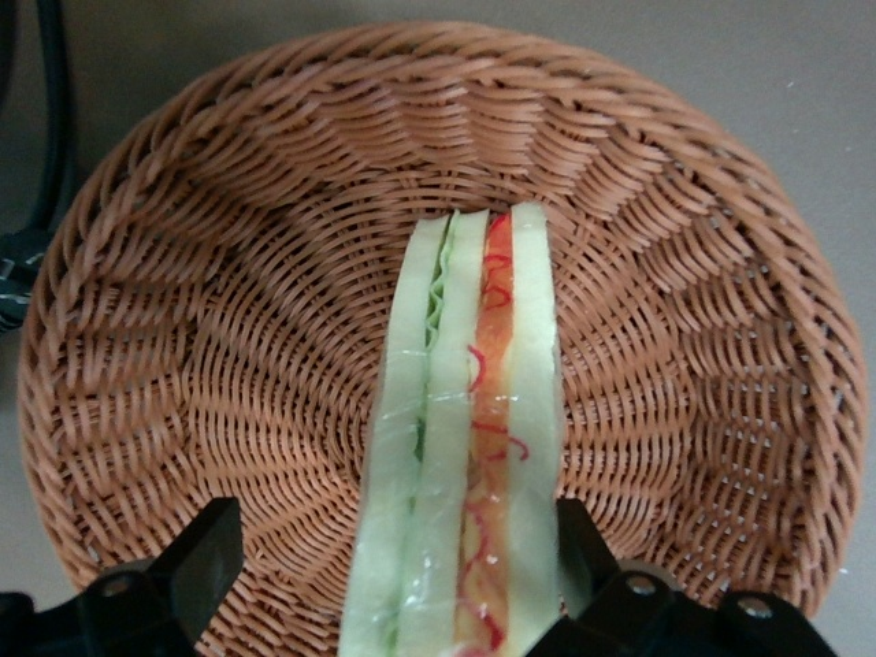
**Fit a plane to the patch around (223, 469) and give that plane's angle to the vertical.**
84°

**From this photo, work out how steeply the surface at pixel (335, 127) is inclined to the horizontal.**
61°

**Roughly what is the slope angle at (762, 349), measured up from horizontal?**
61°

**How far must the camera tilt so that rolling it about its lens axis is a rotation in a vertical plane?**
75°

